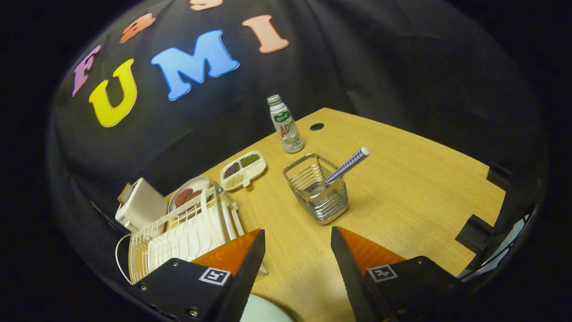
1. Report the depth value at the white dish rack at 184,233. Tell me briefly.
In this image, the depth of the white dish rack at 184,233 is roughly 0.369 meters.
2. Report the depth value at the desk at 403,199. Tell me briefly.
In this image, the depth of the desk at 403,199 is roughly 0.253 meters.
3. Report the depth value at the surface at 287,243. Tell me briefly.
In this image, the depth of the surface at 287,243 is roughly 0.277 meters.
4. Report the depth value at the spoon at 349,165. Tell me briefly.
In this image, the depth of the spoon at 349,165 is roughly 0.213 meters.
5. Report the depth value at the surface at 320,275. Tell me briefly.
In this image, the depth of the surface at 320,275 is roughly 0.200 meters.
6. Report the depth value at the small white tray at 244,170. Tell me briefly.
In this image, the depth of the small white tray at 244,170 is roughly 0.526 meters.
